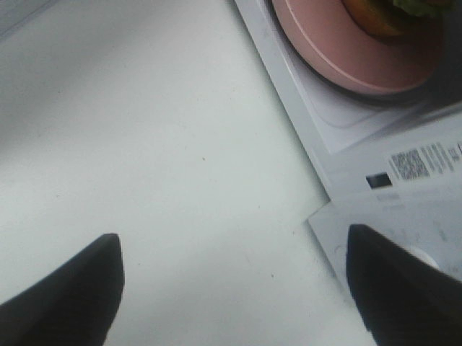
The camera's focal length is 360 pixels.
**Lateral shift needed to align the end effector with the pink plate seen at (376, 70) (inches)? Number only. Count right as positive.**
+5.1

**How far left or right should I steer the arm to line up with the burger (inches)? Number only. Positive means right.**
+5.6

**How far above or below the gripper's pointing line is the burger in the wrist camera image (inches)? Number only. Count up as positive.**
+3.1

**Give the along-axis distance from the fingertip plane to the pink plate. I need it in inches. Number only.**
9.2

